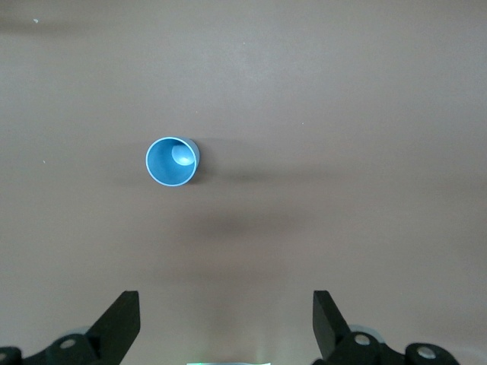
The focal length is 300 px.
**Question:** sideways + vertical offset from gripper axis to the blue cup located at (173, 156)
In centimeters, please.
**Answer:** Left by 12.7 centimeters and up by 8.3 centimeters

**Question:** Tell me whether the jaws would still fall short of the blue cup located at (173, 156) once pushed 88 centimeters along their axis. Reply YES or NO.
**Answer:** NO

